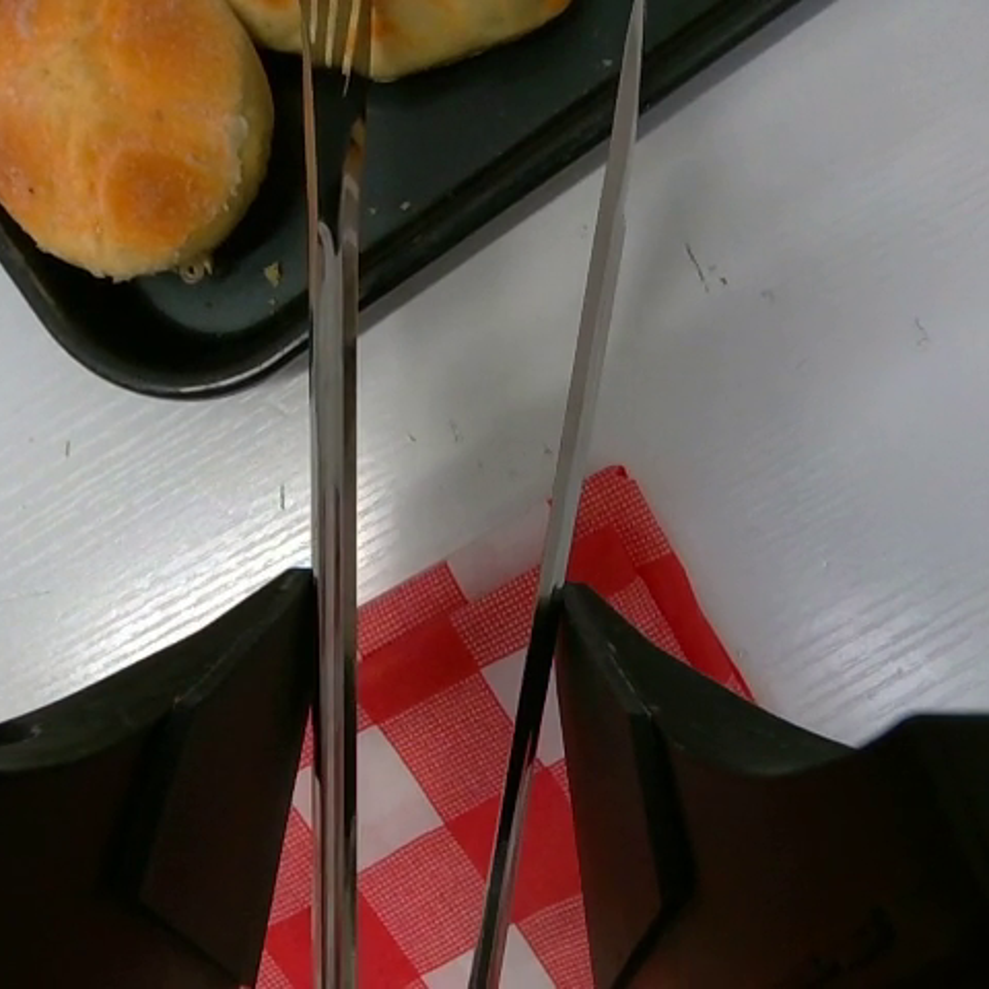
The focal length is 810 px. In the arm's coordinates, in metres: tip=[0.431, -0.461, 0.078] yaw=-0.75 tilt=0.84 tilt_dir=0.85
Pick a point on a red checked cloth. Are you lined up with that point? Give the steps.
Red checked cloth: at (446, 637)
Spot straight below the gripper: (446, 563)
Gap right in the image: about 0.001 m
Gap up in the image: about -0.017 m
Image right, in the arm's axes = (cos(yaw), sin(yaw)) = (cos(-0.75), sin(-0.75)) = (0.732, -0.682)
Image up, in the arm's axes = (-sin(yaw), cos(yaw)) = (0.682, 0.732)
Move = gap right * image right + gap up * image up = 0.001 * (0.732, -0.682) + (-0.017) * (0.682, 0.732) = (-0.011, -0.013) m
Target = tip + move = (0.431, -0.461) + (-0.011, -0.013) = (0.420, -0.474) m
Length of the move = sqrt((-0.011)^2 + (-0.013)^2) = 0.017 m
Lined up (within 0.02 m)? 0.017 < 0.02, so yes
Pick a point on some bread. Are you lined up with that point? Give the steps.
Bread: at (116, 118)
Spot straight below the gripper: (446, 563)
Gap right in the image: about -0.065 m
Gap up in the image: about 0.091 m
Image right, in the arm's axes = (cos(yaw), sin(yaw)) = (cos(-0.75), sin(-0.75)) = (0.732, -0.682)
Image up, in the arm's axes = (-sin(yaw), cos(yaw)) = (0.682, 0.732)
Move = gap right * image right + gap up * image up = -0.065 * (0.732, -0.682) + 0.091 * (0.682, 0.732) = (0.014, 0.111) m
Target = tip + move = (0.431, -0.461) + (0.014, 0.111) = (0.445, -0.350) m
Length of the move = sqrt(0.014^2 + 0.111^2) = 0.112 m
Lined up (within 0.02 m)? 0.112 >= 0.02, so no
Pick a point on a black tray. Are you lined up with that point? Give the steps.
Black tray: at (468, 134)
Spot straight below the gripper: (446, 563)
Gap right in the image: about 0.004 m
Gap up in the image: about 0.101 m
Image right, in the arm's axes = (cos(yaw), sin(yaw)) = (cos(-0.75), sin(-0.75)) = (0.732, -0.682)
Image up, in the arm's axes = (-sin(yaw), cos(yaw)) = (0.682, 0.732)
Move = gap right * image right + gap up * image up = 0.004 * (0.732, -0.682) + 0.101 * (0.682, 0.732) = (0.072, 0.071) m
Target = tip + move = (0.431, -0.461) + (0.072, 0.071) = (0.503, -0.390) m
Length of the move = sqrt(0.072^2 + 0.071^2) = 0.101 m
Lined up (within 0.02 m)? 0.101 >= 0.02, so no
